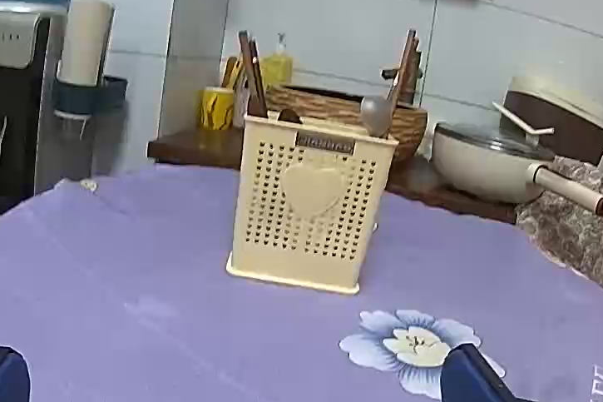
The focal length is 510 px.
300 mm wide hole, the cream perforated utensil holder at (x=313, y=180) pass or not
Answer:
yes
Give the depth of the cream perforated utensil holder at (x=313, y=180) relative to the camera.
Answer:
Roughly 46.1 cm.
